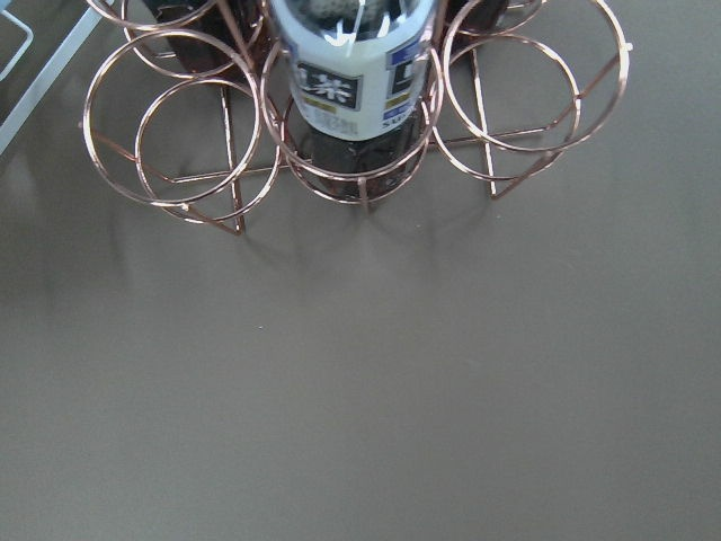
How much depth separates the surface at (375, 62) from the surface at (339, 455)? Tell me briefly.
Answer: Just about 16.3 cm.
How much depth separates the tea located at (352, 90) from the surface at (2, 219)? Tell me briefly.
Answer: Just about 15.9 cm.
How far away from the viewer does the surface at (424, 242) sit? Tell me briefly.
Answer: Close to 38.1 cm.
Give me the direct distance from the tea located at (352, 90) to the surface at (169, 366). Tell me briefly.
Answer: roughly 25.1 cm
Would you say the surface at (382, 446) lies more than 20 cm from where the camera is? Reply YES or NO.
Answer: YES
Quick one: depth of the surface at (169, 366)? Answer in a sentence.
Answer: It's about 38.1 cm away.
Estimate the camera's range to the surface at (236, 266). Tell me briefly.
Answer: Looks like 38.3 cm.
